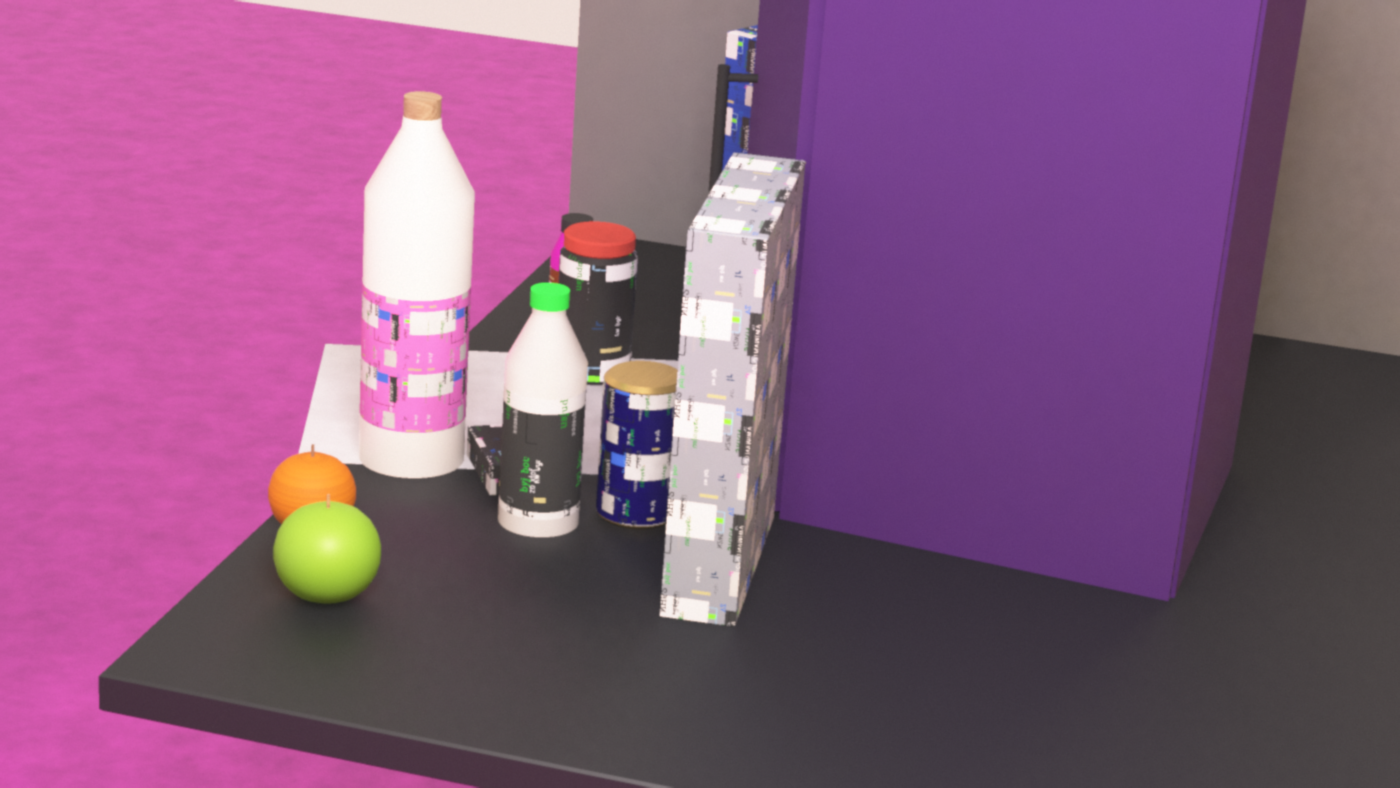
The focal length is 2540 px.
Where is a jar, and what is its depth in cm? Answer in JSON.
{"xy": [600, 292], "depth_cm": 226.8}
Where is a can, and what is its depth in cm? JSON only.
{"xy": [636, 444], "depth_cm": 199.4}
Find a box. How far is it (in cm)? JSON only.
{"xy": [731, 386], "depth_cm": 181.0}
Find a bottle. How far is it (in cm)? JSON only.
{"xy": [543, 421], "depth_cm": 196.3}
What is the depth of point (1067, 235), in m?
1.90
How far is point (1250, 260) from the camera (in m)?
2.04
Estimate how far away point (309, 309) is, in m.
4.87
